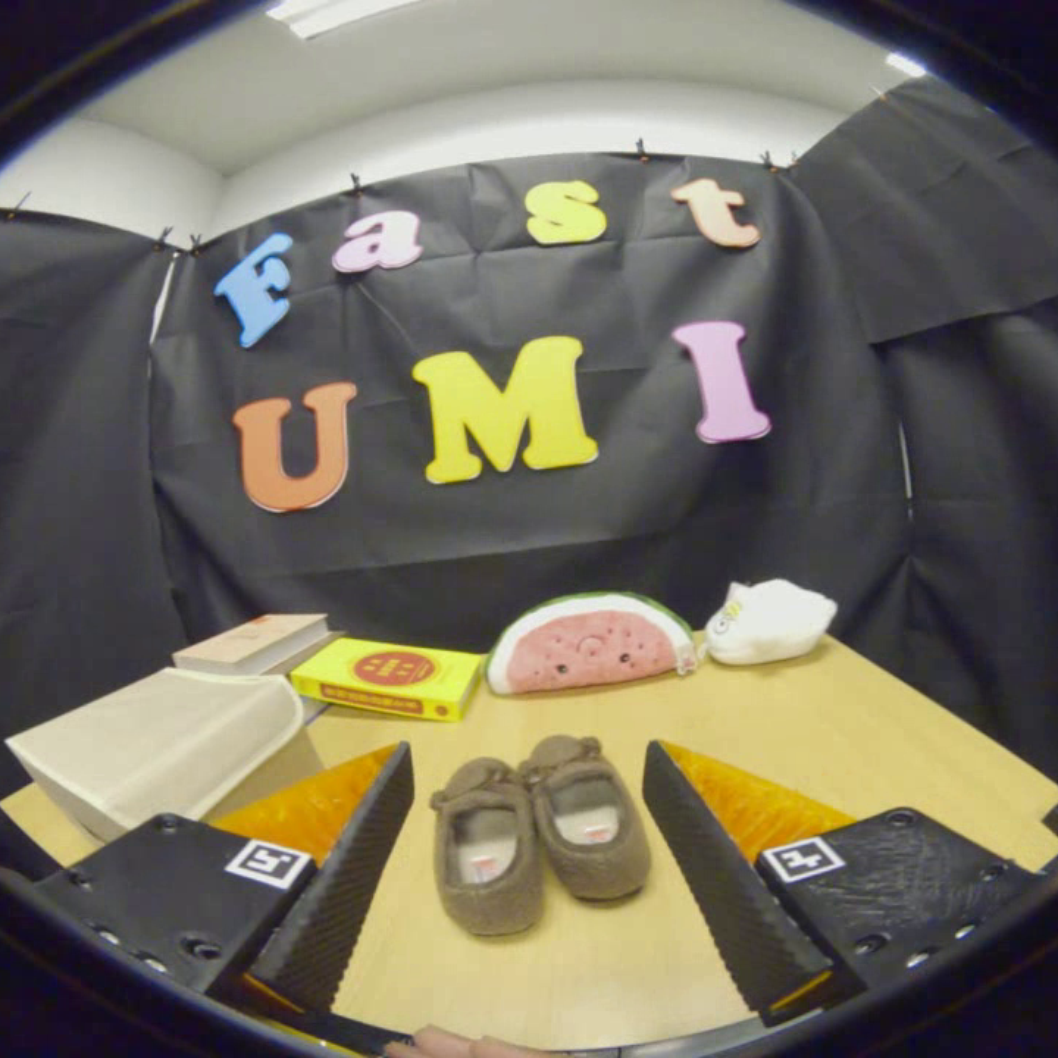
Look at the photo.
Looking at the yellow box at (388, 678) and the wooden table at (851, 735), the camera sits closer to the wooden table.
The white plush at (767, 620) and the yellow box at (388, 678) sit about 535mm from each other.
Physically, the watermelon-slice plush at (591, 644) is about 275mm in length.
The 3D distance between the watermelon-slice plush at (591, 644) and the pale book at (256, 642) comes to 530mm.
